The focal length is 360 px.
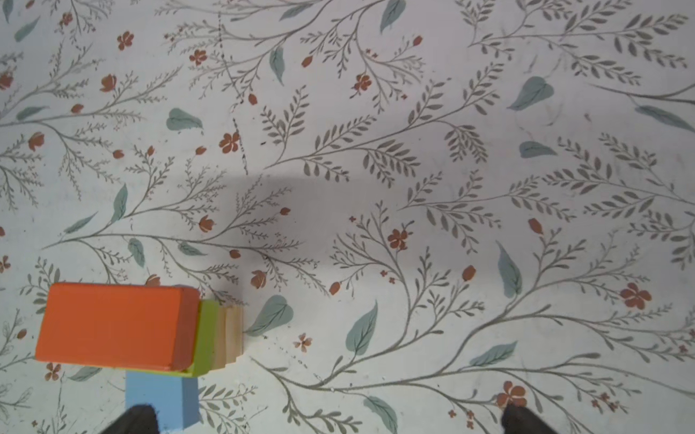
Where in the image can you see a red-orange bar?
(115,324)

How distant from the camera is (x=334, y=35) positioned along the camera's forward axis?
0.283 meters

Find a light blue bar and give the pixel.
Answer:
(162,402)

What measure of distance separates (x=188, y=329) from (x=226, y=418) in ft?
0.367

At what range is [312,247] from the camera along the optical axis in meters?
0.243

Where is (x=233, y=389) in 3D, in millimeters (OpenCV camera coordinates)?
(-73, 103, 225)

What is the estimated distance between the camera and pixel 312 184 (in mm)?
254

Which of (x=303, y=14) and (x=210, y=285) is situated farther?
(x=303, y=14)

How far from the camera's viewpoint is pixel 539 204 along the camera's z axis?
0.235 metres

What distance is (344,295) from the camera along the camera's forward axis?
232mm

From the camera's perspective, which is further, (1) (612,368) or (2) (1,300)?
(2) (1,300)

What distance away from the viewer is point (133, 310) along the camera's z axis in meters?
0.137

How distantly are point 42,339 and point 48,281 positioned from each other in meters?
0.155

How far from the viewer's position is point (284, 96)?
0.274m

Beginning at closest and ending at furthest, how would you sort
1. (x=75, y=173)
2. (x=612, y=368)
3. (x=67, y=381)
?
(x=612, y=368), (x=67, y=381), (x=75, y=173)

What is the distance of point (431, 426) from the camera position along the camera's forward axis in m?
0.209

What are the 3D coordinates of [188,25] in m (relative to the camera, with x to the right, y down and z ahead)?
(-0.136, -0.153, 0.302)

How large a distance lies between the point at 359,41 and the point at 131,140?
0.636 ft

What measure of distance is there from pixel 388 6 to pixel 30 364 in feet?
1.182
